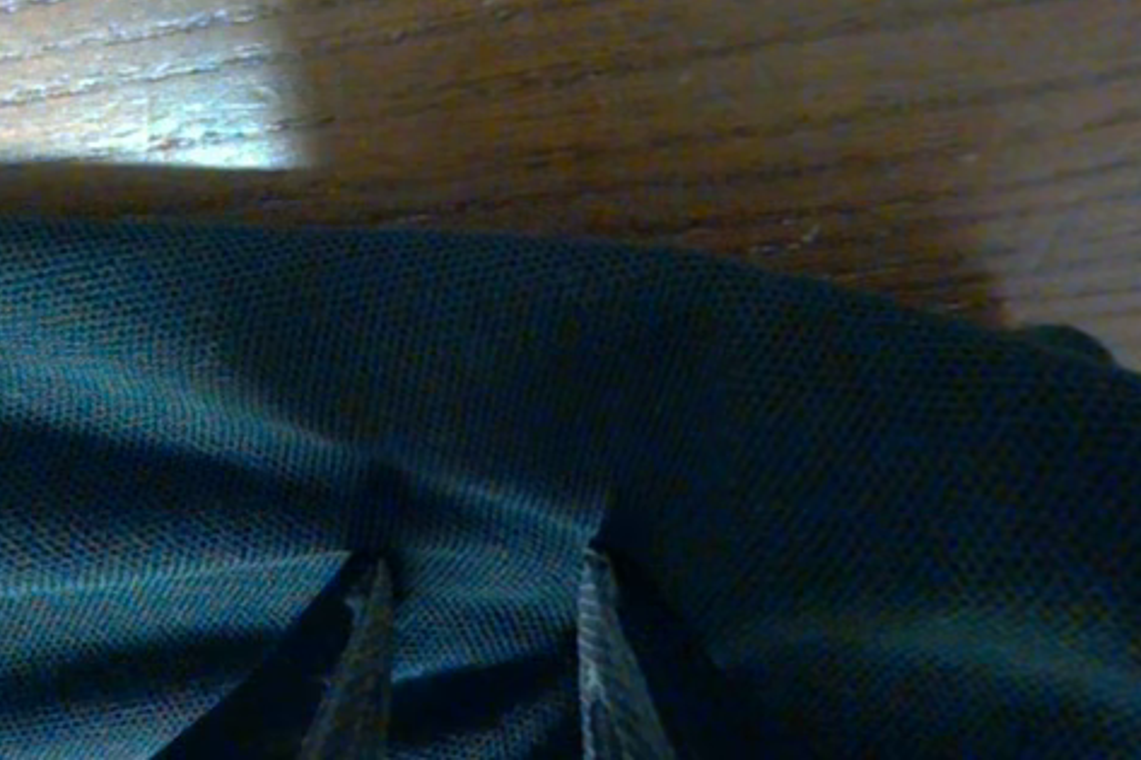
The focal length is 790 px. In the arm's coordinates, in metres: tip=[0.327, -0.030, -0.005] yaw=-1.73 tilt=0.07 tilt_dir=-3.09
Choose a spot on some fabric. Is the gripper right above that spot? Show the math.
Fabric: at (90, 430)
Going straight down, the gripper lands at: (485, 609)
Offset right in the picture ≈ -0.043 m
Offset up in the picture ≈ 0.024 m
Picture right, in the arm's axes = (cos(yaw), sin(yaw)) = (cos(-1.73), sin(-1.73)) = (-0.159, -0.987)
Picture up, in the arm's axes = (-sin(yaw), cos(yaw)) = (0.987, -0.159)
Move = offset right · picture right + offset up · picture up = -0.043 · (-0.159, -0.987) + 0.024 · (0.987, -0.159) = (0.031, 0.039) m
New position = tip + move = (0.327, -0.030) + (0.031, 0.039) = (0.358, 0.009) m
Distance to move = √(0.031² + 0.039²) = 0.050 m
Lined up (within 0.02 m)? 0.050 ≥ 0.02, so no
